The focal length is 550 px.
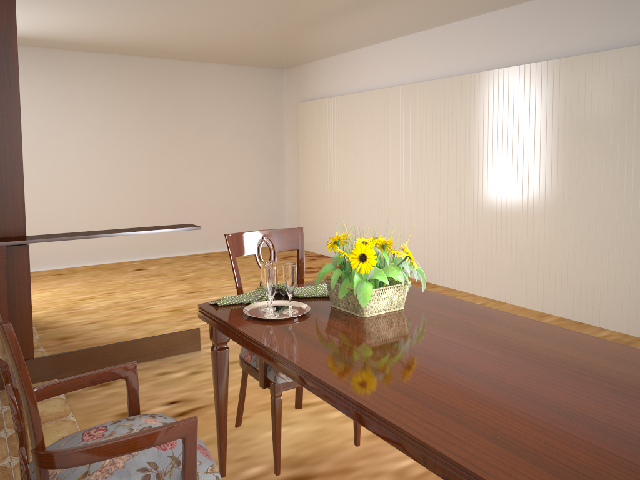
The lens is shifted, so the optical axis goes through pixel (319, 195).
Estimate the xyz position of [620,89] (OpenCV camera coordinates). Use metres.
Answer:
(2.04, -0.72, 3.75)

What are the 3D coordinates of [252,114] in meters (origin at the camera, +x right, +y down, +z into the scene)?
(-0.91, -1.10, 7.47)

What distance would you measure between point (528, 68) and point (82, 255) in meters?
5.13

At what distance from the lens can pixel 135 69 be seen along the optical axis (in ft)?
21.7

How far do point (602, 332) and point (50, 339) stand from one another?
12.5ft

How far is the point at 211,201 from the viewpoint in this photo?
722cm

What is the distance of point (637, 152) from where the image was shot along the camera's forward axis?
3.68 m

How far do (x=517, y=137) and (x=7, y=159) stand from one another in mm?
3611

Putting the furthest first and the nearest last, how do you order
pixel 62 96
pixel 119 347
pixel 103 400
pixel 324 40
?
1. pixel 62 96
2. pixel 324 40
3. pixel 119 347
4. pixel 103 400

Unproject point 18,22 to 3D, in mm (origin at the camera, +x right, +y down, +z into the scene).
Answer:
(-2683, -1545, 4915)

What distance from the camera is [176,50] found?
6.29m

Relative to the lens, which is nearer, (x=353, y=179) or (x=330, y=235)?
(x=353, y=179)

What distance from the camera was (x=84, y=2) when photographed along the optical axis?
14.2ft

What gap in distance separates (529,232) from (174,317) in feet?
9.44

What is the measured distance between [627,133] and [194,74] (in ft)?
16.5

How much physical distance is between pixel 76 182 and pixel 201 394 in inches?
167

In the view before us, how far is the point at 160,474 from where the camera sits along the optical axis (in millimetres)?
1157

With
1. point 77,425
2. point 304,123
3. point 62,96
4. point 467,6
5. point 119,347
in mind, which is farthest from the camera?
point 304,123

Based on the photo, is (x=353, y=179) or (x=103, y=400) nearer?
(x=103, y=400)

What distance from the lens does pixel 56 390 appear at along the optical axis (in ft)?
4.37

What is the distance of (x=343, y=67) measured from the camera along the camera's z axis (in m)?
6.54

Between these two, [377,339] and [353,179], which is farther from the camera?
[353,179]

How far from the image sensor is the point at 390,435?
3.20 ft
